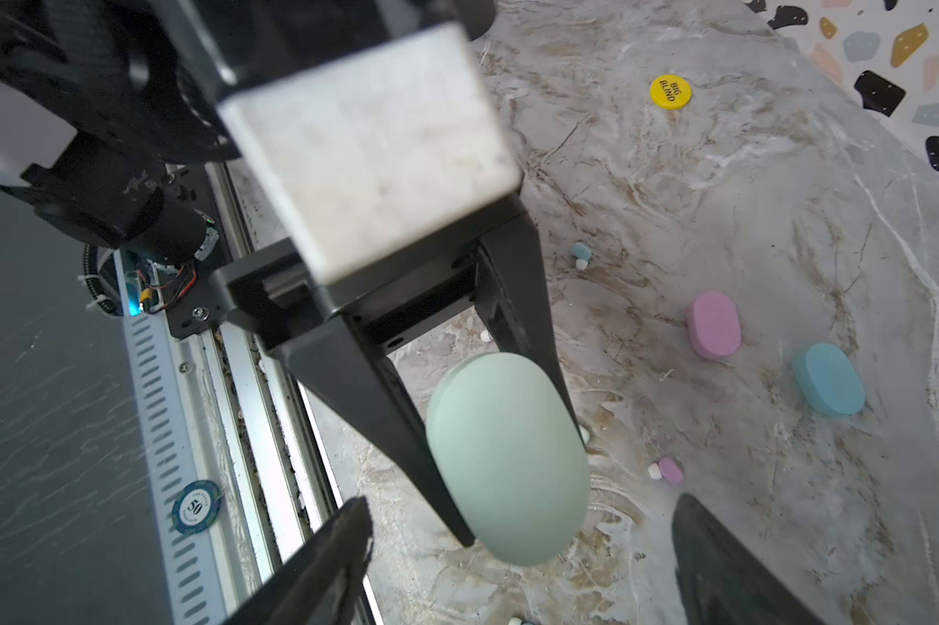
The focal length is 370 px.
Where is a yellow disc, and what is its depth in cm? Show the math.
Location: (671, 91)
Endpoints: (650, 91), (691, 91)
Span in pixels = 691 - 650 = 41 px
Real span ≈ 5.1 cm
Distance from the camera = focal length · real span / span in pixels = 370 · 5.1 / 41 = 46.0 cm
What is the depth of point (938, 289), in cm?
37.4
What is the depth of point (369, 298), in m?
0.110
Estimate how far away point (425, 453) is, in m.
0.109
